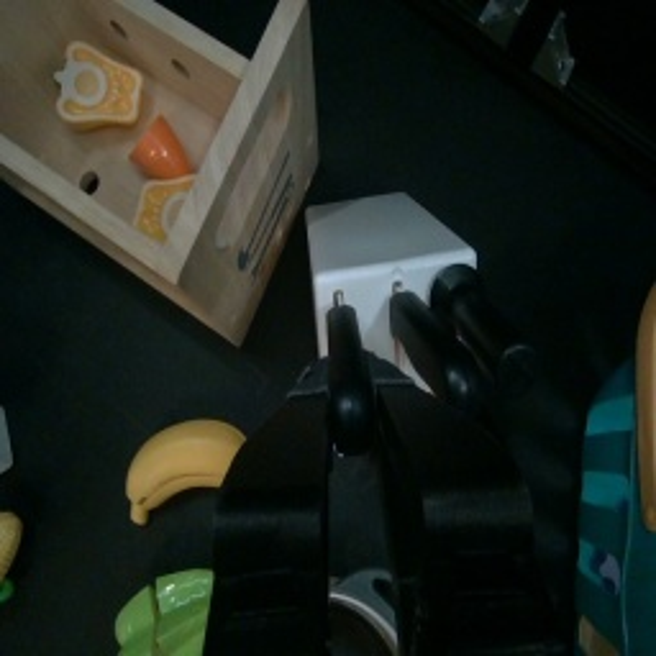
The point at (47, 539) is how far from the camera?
11.2 inches
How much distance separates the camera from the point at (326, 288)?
7.5 inches
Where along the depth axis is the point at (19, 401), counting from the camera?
11.8 inches
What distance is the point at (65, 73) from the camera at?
11.6 inches
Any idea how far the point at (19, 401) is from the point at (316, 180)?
10.2 inches
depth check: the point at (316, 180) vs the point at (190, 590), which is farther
the point at (316, 180)
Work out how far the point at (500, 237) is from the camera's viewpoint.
12.2 inches
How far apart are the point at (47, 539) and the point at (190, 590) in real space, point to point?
4.7 inches
